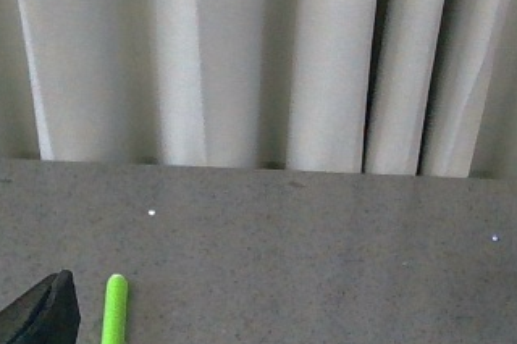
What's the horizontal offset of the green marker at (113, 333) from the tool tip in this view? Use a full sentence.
Seen from the wrist camera, the green marker at (113, 333) is offset from the fingertips by 11.9 cm to the left.
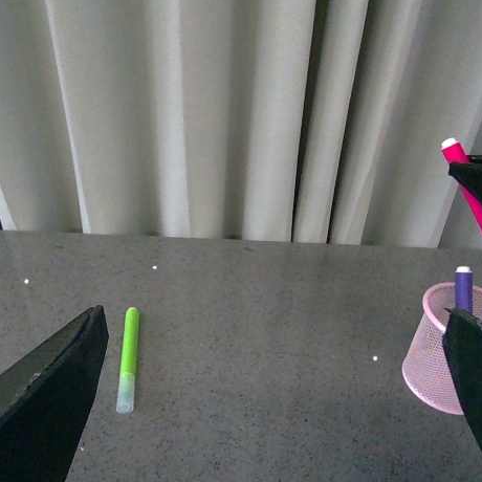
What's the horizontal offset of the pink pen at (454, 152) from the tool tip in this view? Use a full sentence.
Seen from the wrist camera, the pink pen at (454, 152) is offset from the fingertips by 17.3 cm to the right.
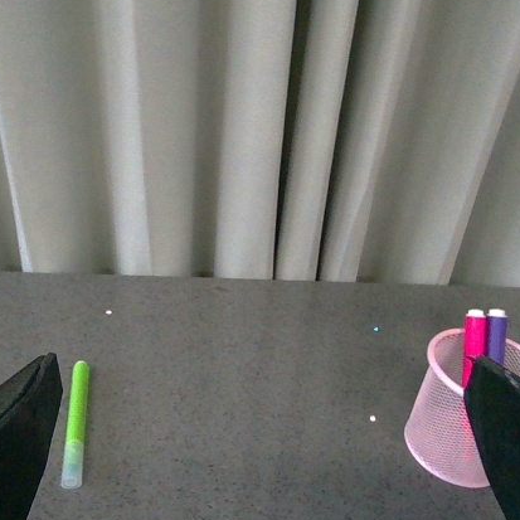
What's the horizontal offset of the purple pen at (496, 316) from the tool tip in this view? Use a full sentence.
Seen from the wrist camera, the purple pen at (496, 316) is offset from the fingertips by 21.0 cm to the right.
